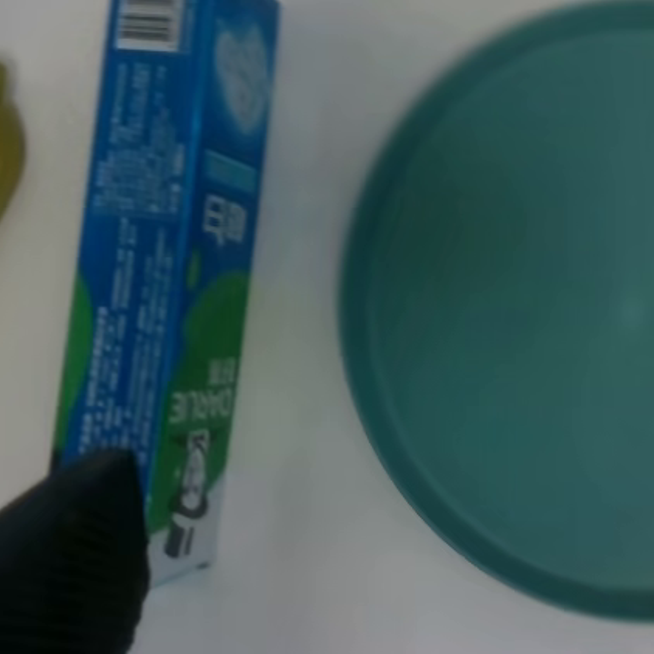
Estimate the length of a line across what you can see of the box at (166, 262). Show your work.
Actual size ≈ 6.7 cm
Edges: (79, 251), (250, 274)
Size in the image = sqrt((250 - 79)^2 + (274 - 251)^2) = 173 px
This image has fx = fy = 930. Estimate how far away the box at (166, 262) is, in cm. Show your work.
Depth = focal length * actual size / size in the image = 930 * 6.7 / 173 = 36.0 cm
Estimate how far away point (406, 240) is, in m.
0.38
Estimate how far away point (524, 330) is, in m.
0.36
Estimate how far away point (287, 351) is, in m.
0.39
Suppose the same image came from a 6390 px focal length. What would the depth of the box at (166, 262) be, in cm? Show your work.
Depth = focal length * actual size / size in the image = 6390 * 6.7 / 173 = 247.5 cm
